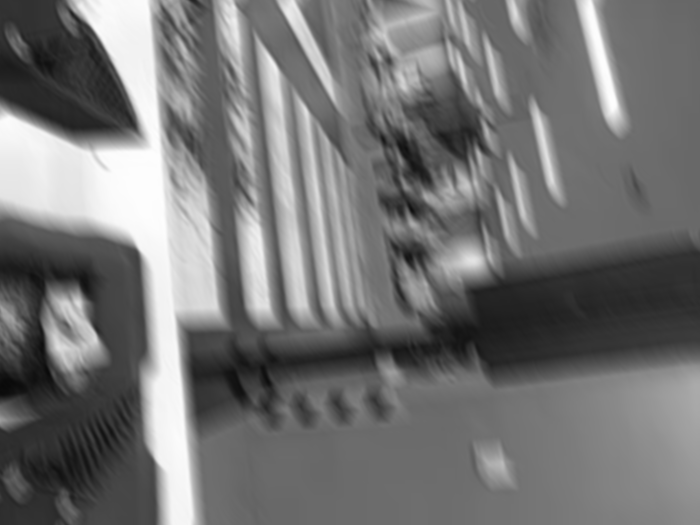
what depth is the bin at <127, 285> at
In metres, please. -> 0.4m.
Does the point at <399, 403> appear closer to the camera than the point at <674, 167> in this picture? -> Yes.
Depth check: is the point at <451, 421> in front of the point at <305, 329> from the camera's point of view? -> Yes.
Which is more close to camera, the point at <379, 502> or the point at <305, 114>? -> The point at <379, 502>.
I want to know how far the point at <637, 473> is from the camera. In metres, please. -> 2.0m.
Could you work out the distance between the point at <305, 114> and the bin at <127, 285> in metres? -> 4.5m.
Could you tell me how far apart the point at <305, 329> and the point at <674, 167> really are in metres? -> 2.7m.
